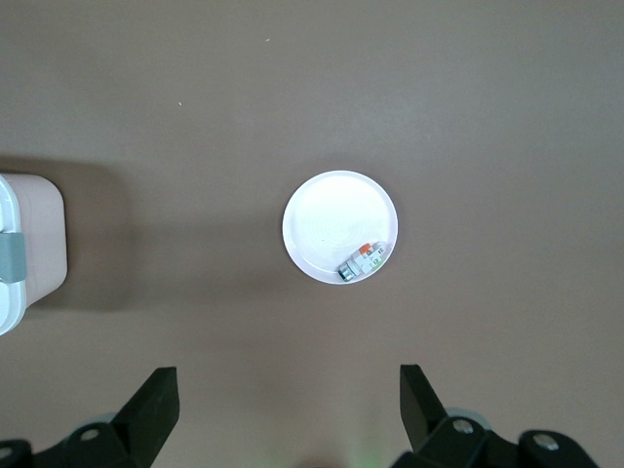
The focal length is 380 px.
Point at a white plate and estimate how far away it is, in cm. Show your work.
Location: (327, 219)
Edges: (282, 227), (397, 227)
Span in the image = 397 − 282 = 115 px
Real span ≈ 18.6 cm
Distance = focal length × real span / span in the image = 380 × 18.6 / 115 = 61.5 cm
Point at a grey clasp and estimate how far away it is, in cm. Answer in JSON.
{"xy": [8, 255], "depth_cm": 47.7}
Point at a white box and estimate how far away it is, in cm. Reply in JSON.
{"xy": [30, 244], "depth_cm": 51.7}
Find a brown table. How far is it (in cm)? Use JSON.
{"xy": [195, 117], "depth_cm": 59.5}
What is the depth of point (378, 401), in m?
0.677
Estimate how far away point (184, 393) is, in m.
0.680
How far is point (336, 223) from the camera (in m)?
0.615
